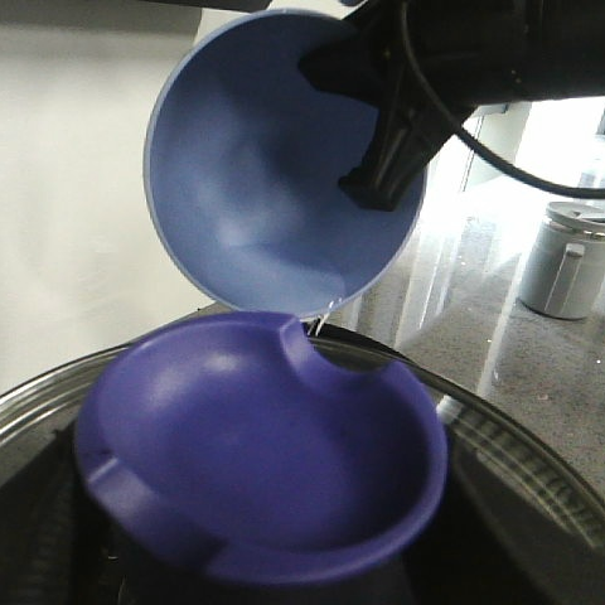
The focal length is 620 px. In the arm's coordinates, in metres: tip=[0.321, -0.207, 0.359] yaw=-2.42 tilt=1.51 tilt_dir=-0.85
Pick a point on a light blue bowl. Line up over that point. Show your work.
Light blue bowl: pixel (250, 150)
Spot straight below the gripper: (258, 453)
Gap right in the image ≈ -0.003 m
Gap up in the image ≈ 0.252 m
Image right, in the arm's axes = (cos(yaw), sin(yaw)) = (cos(-2.42), sin(-2.42)) = (-0.751, -0.661)
Image up, in the arm's axes = (-sin(yaw), cos(yaw)) = (0.661, -0.751)
Move = gap right × image right + gap up × image up = -0.003 × (-0.751, -0.661) + 0.252 × (0.661, -0.751) = (0.169, -0.187) m
Goal = tip + move = (0.321, -0.207) + (0.169, -0.187) = (0.490, -0.394) m
Length of the move = √(0.169² + (-0.187)²) = 0.252 m
Already lined up (within 0.02 m)? 0.252 ≥ 0.02, so no
